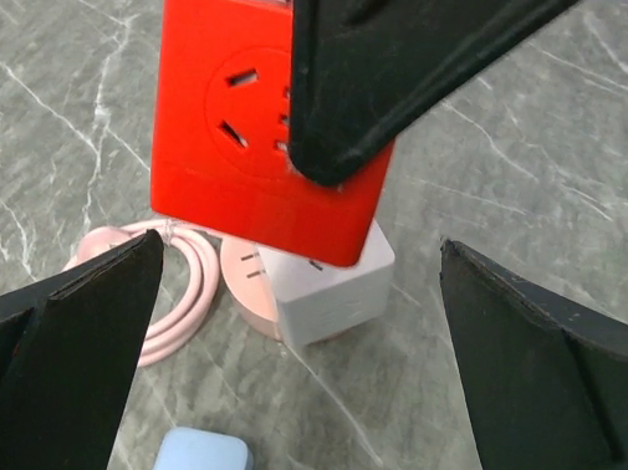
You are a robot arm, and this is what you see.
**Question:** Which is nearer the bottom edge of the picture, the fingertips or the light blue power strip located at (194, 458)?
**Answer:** The light blue power strip located at (194, 458)

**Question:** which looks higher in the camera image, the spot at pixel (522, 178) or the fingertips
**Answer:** The spot at pixel (522, 178)

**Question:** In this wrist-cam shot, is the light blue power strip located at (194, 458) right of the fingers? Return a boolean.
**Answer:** False

